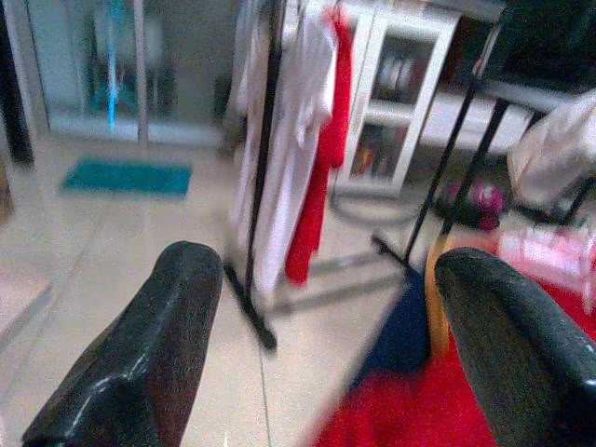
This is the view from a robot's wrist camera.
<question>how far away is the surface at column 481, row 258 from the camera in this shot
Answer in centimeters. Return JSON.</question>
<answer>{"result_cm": 9.1}</answer>
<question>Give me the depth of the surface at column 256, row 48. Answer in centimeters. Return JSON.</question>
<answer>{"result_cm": 82.7}</answer>
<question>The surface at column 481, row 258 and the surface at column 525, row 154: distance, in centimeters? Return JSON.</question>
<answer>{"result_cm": 97.4}</answer>
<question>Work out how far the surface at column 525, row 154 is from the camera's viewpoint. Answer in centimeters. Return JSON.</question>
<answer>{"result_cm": 90.5}</answer>
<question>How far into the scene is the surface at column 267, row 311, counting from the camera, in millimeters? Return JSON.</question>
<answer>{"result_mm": 1082}</answer>
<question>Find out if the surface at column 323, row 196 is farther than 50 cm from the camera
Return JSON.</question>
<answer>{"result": true}</answer>
